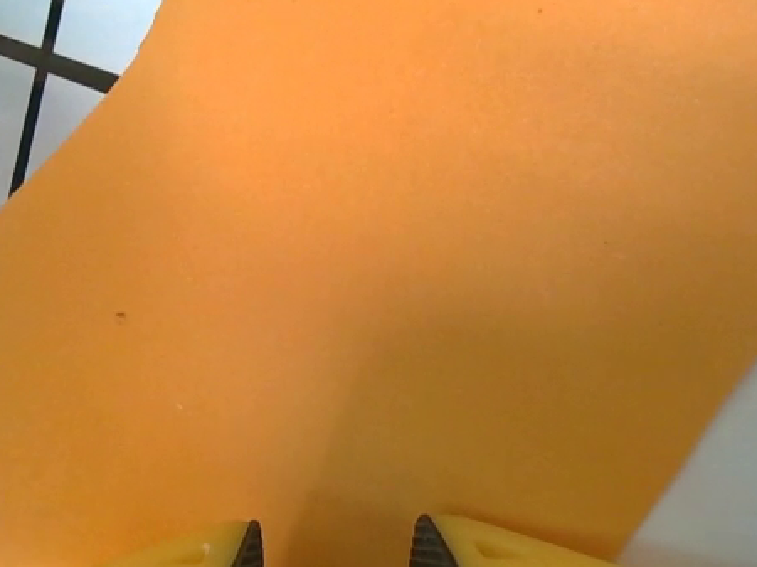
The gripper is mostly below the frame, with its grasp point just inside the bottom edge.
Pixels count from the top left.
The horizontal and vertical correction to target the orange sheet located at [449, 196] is 1.4cm to the right and 4.6cm up.
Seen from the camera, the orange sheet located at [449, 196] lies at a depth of 9.0cm.
